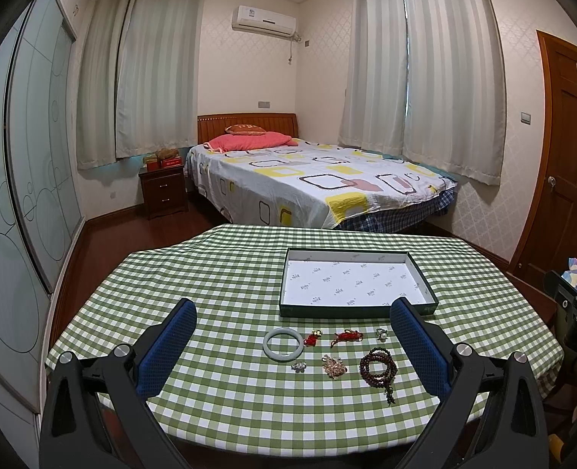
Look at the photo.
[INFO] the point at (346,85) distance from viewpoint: 2030 millimeters
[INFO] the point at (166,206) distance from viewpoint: 2120 millimeters
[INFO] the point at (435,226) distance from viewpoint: 1803 millimeters
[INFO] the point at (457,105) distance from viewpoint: 1242 millimeters
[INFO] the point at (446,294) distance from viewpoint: 468 millimeters
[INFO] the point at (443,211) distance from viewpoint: 1635 millimeters
